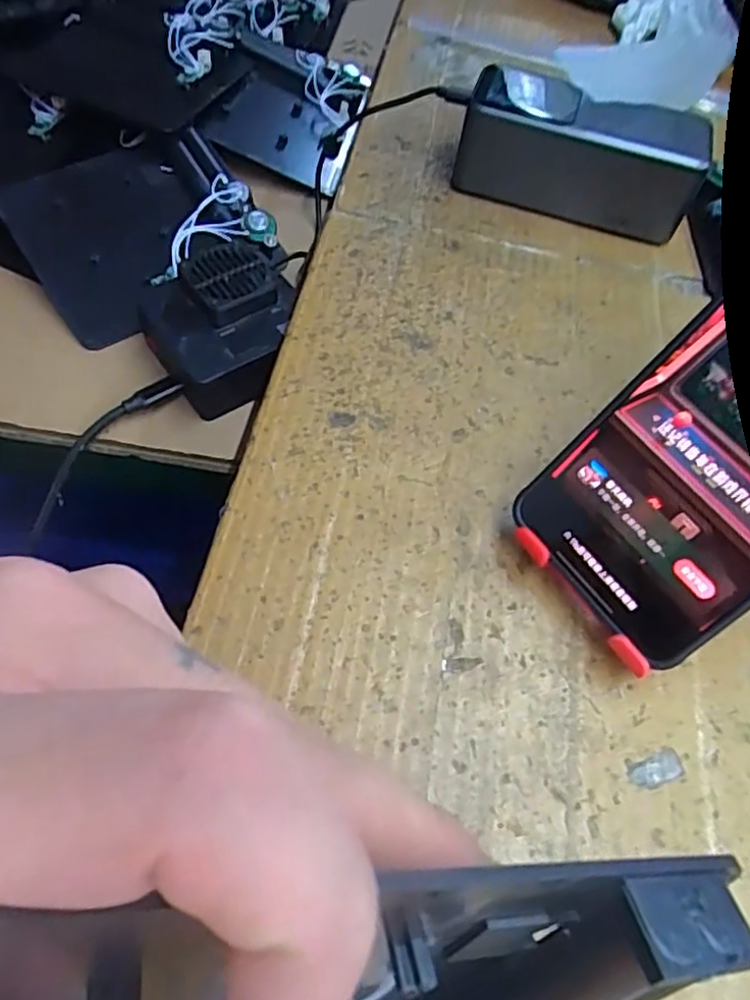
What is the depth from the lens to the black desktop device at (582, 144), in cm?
35.7
